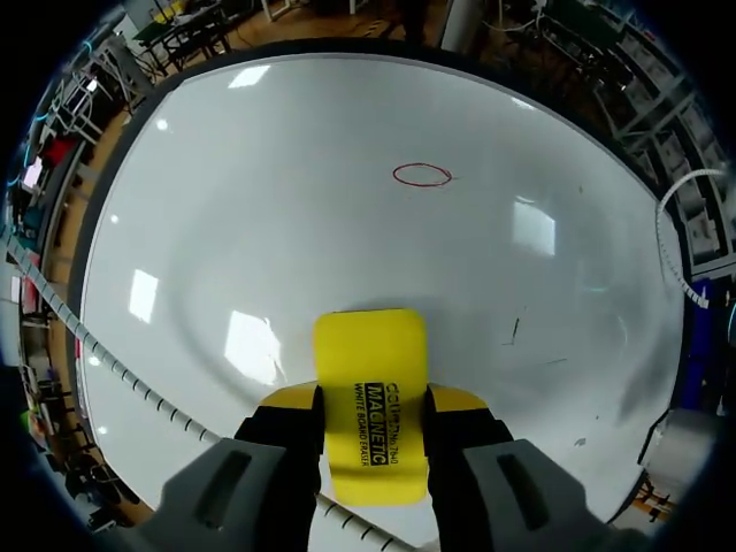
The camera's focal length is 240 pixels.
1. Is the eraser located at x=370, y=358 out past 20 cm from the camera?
nope
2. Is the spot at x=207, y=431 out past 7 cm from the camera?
yep
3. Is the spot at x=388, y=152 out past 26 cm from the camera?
nope
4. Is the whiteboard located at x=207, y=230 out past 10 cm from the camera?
yep
